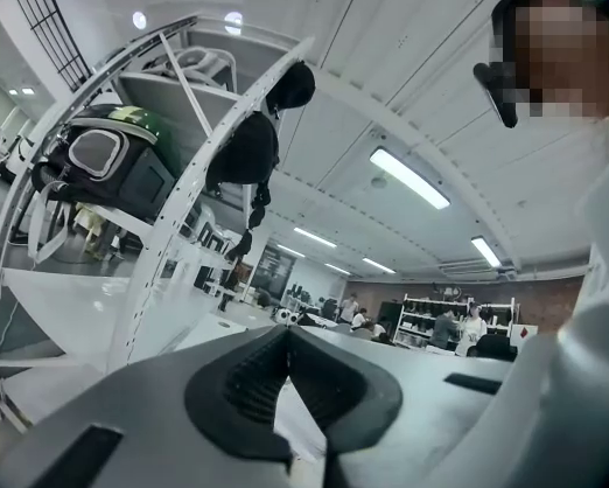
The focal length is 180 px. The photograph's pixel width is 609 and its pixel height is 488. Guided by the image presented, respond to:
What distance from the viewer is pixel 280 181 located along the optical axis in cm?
319.8

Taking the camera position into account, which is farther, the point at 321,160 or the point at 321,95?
the point at 321,160

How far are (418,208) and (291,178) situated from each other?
2.324 meters

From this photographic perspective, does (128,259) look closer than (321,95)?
No

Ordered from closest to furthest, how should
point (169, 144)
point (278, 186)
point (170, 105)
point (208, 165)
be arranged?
point (208, 165) < point (169, 144) < point (170, 105) < point (278, 186)

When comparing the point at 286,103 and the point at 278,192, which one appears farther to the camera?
the point at 278,192

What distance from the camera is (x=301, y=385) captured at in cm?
9.1

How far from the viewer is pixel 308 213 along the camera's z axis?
13.910 feet

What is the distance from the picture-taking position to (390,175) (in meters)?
2.341

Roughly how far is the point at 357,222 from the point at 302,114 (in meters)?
2.461

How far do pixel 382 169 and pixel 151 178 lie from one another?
2.605 metres

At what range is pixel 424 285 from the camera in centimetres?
474.2

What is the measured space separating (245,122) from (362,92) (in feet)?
5.642

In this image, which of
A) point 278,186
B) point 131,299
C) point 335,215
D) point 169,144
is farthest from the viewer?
point 335,215

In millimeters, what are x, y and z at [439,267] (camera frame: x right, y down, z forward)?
(3576, 638, 4132)

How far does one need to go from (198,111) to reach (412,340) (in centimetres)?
552.2

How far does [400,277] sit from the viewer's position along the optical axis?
5329 millimetres

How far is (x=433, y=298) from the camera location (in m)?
4.299

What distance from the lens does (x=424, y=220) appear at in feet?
9.779

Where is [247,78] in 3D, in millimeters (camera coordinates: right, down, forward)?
(-258, -814, 643)

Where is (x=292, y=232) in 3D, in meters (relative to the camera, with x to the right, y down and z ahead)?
(-0.351, -0.321, 5.067)

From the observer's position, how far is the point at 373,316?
5222 mm

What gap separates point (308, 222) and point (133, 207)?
4.504m
